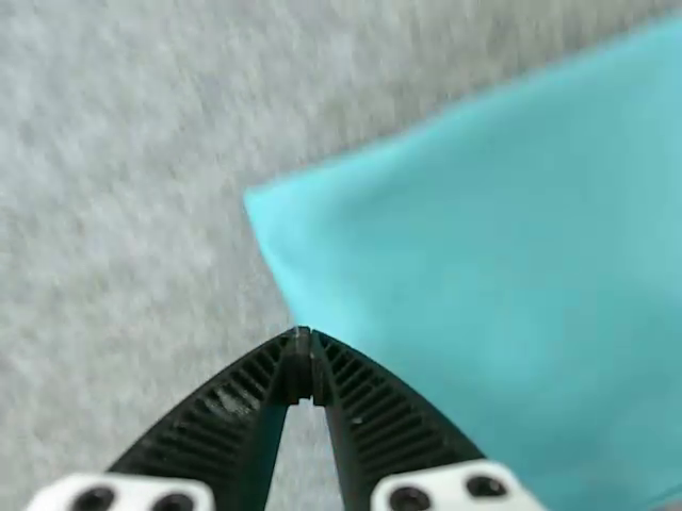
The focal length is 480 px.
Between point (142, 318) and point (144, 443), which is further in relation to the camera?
point (142, 318)

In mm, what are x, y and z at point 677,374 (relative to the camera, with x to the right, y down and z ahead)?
(119, 42, 166)

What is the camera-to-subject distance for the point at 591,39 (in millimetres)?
167

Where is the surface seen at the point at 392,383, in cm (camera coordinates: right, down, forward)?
(1.3, 2.8, 10.1)

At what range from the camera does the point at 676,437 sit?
16.3cm

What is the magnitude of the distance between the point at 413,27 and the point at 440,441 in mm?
137

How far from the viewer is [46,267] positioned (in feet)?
0.56

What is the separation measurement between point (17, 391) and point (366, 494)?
15.4cm

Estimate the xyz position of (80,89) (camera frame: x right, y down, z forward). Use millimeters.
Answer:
(-86, -56, 168)

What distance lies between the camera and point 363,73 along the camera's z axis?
0.17m

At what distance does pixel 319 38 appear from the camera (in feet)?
0.55

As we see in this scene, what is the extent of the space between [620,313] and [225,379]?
0.14 m

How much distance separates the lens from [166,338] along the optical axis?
173 mm

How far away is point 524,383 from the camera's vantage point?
16.4 centimetres

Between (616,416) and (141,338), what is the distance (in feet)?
0.54

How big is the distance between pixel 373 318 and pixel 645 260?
3.72 inches

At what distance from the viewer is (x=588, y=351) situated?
0.17 m

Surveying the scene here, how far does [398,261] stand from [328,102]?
0.06 meters

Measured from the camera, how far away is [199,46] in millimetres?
167
